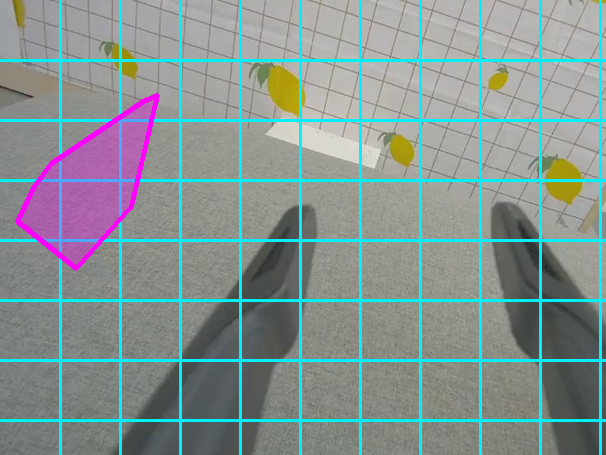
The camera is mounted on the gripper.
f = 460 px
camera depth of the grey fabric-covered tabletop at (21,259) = 268 millimeters
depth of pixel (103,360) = 226 millimeters
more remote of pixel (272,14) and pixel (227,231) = pixel (272,14)
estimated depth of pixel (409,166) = 918 millimeters
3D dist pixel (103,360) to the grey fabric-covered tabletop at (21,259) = 84 millimeters
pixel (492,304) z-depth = 287 millimeters
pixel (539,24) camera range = 703 millimeters
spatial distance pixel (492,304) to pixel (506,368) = 50 millimeters
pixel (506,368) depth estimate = 248 millimeters
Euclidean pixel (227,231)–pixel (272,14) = 652 millimeters
